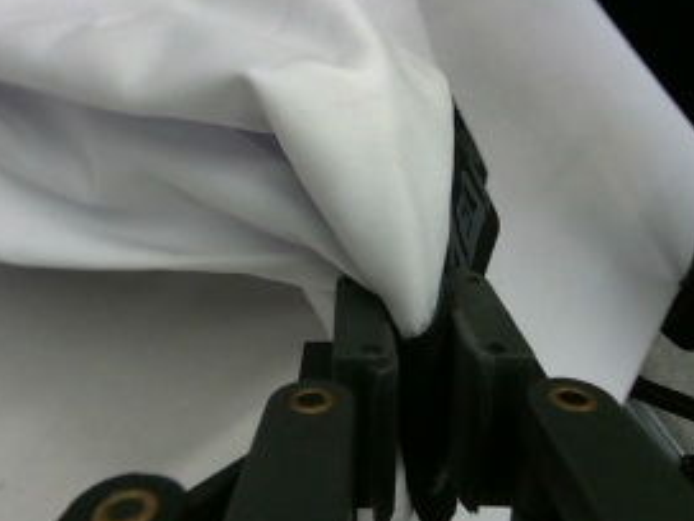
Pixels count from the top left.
<question>What depth does the camera see the spot at pixel (14, 512) at? Reply in plain English.</question>
<answer>Looks like 0.131 metres.</answer>
<question>Give me the depth of the spot at pixel (246, 425). Reply in plain English.</question>
<answer>Looks like 0.167 metres.</answer>
<question>What distance separates the spot at pixel (521, 144) from the camera? Reply in plain English.</question>
<answer>The depth is 0.297 metres.</answer>
<question>How far off is the spot at pixel (399, 310) from whoever took this picture? Reply in plain English.</question>
<answer>About 0.093 metres from the camera.</answer>
